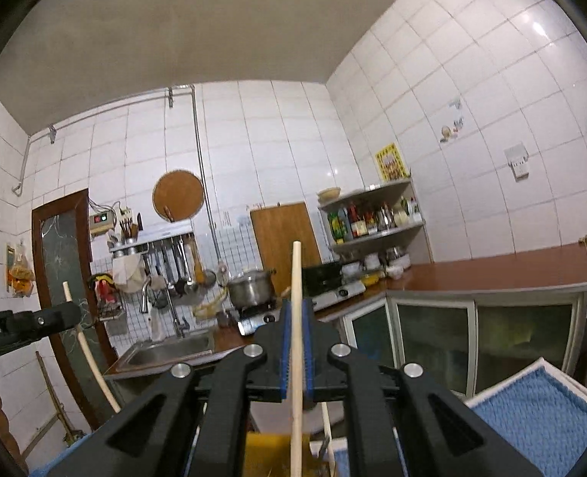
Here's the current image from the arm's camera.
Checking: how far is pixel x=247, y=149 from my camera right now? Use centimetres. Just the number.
169.6
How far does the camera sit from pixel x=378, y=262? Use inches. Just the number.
67.8
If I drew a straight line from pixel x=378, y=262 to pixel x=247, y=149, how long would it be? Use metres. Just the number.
1.332
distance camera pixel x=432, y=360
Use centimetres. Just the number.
98.7
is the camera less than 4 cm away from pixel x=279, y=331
no
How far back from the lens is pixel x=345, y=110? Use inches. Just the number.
78.1
